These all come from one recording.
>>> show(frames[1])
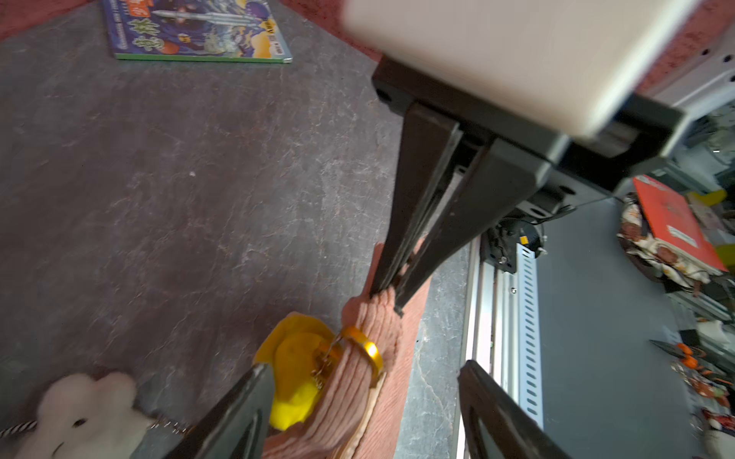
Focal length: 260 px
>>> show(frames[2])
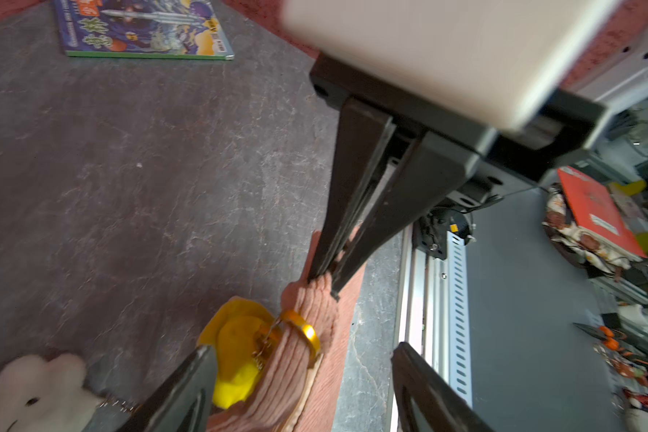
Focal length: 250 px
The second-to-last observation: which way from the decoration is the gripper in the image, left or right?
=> right
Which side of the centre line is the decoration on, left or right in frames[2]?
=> left
